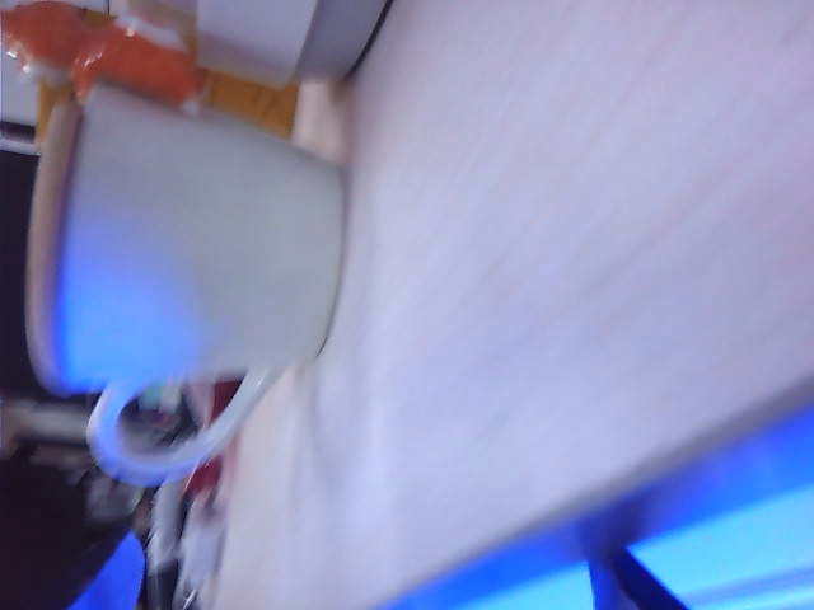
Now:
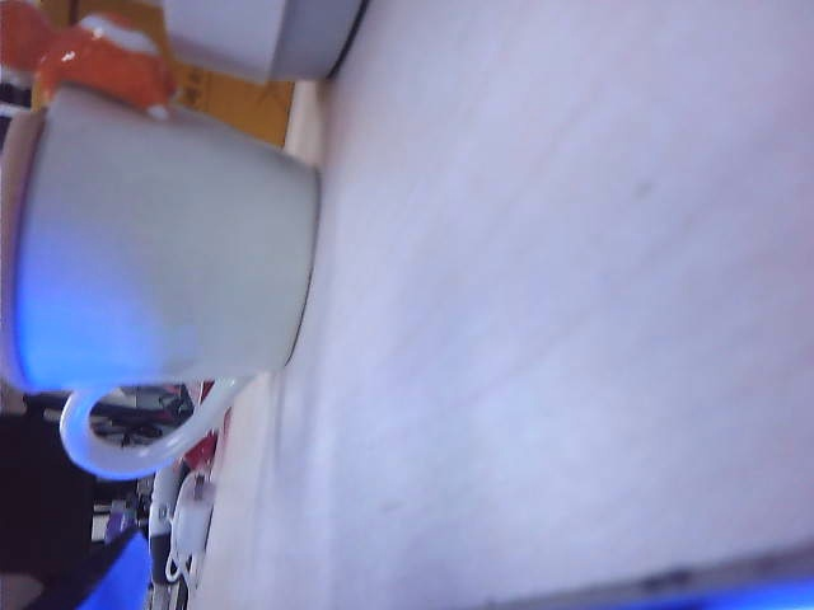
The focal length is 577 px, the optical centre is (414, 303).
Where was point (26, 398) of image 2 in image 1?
[18, 438]
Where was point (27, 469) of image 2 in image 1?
[23, 506]
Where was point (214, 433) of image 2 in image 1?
[217, 458]
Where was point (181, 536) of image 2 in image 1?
[191, 557]
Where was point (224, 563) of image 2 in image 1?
[245, 575]
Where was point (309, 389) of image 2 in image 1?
[349, 371]
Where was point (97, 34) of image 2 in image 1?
[130, 32]
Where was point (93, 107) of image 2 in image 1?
[128, 103]
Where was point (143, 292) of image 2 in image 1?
[180, 283]
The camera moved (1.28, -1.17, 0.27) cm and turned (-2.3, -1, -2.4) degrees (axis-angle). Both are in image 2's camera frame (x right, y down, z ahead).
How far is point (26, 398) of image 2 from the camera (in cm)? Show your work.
Match in image 1: (18, 438)
Lens distortion: small
Without the rotation = (18, 438) rotated by (2.3, 1, 2.4) degrees = (31, 396)
Disparity in x = 31 - 26 = 5 px, too small to triangulate
Estimated depth ≈ 122.7 cm
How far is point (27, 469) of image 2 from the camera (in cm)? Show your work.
Match in image 1: (23, 506)
Lens distortion: small
Without the rotation = (23, 506) rotated by (2.3, 1, 2.4) degrees = (35, 462)
Disparity in x = 35 - 27 = 8 px, too small to triangulate
Estimated depth ≈ 122.2 cm
